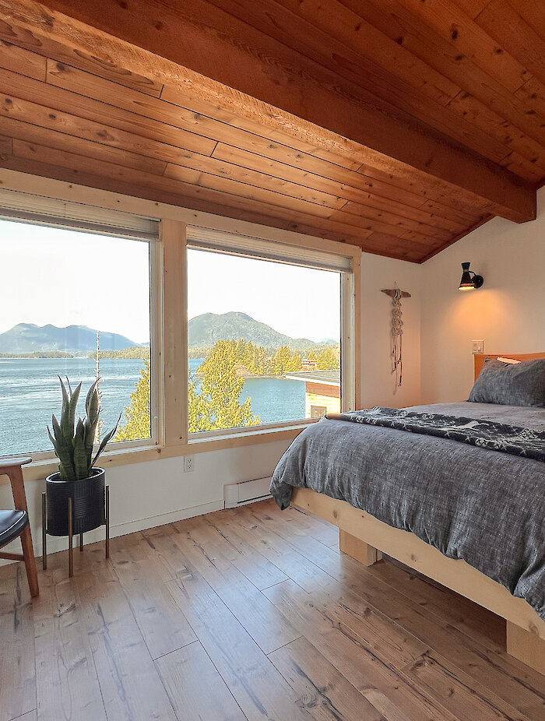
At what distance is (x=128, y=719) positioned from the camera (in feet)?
4.16

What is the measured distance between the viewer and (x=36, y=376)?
2.40m

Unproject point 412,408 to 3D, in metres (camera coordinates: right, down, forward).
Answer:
(0.88, 0.30, 2.65)

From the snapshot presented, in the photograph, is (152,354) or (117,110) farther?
(152,354)

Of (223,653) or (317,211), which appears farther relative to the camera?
(317,211)

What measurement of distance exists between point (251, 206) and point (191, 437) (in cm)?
170

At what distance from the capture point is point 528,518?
4.25 feet

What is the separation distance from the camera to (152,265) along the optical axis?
2.75 m

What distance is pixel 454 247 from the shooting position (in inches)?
162

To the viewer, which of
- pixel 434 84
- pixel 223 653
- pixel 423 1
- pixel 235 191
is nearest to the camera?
pixel 223 653

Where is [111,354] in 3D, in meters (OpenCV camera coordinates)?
(-1.01, -0.04, 2.64)

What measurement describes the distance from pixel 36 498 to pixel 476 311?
382cm

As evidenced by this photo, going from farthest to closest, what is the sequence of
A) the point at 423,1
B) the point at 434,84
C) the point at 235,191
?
the point at 235,191
the point at 434,84
the point at 423,1

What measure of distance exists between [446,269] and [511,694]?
360 cm

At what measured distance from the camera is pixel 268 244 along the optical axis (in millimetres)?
3234

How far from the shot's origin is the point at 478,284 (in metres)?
3.90

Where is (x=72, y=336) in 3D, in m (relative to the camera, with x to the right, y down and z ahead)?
(-1.20, -0.14, 2.52)

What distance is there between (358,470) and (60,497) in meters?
1.49

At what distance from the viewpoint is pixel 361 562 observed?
2.16 metres

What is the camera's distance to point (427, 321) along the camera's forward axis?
14.3 ft

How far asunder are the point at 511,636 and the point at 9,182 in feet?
9.94

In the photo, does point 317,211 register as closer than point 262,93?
No

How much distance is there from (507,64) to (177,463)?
3.03 m
